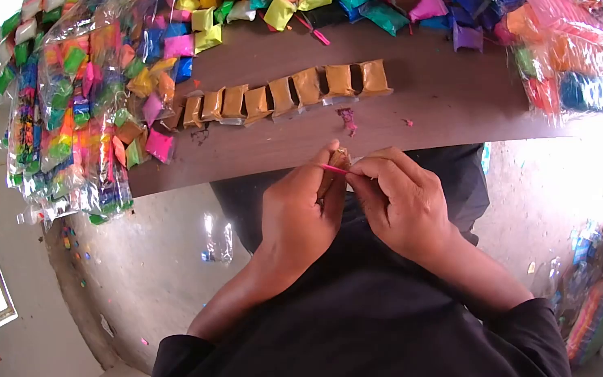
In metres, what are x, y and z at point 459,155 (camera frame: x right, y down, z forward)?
(0.295, -0.064, 0.398)

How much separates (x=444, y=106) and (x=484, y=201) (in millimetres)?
213

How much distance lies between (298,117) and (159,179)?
0.321 m

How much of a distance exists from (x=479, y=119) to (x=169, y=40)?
1.891ft

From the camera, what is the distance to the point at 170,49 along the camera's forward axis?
37.6cm

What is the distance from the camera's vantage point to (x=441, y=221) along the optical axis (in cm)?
21.8

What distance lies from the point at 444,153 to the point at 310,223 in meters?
0.334

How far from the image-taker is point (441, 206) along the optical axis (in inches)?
8.37

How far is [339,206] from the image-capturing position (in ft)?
0.855

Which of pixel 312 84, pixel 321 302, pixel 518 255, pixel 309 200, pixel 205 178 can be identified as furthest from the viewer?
pixel 518 255

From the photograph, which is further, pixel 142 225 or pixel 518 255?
pixel 142 225

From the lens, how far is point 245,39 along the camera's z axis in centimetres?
38.3

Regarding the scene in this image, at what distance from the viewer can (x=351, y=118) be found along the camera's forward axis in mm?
365

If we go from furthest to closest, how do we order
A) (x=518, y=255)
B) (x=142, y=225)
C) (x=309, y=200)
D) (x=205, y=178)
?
1. (x=142, y=225)
2. (x=518, y=255)
3. (x=205, y=178)
4. (x=309, y=200)

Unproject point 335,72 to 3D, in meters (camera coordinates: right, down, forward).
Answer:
(0.049, -0.170, 0.334)

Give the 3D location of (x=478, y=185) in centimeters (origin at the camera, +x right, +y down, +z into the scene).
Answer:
(33.0, -0.9, 38.2)

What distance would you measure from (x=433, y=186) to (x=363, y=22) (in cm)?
29.9

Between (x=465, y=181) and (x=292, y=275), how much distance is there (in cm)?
34.7

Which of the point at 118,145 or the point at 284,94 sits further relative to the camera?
the point at 118,145

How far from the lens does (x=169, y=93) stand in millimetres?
428

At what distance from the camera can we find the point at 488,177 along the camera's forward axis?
35.16 inches

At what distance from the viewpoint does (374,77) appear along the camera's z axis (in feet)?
1.077
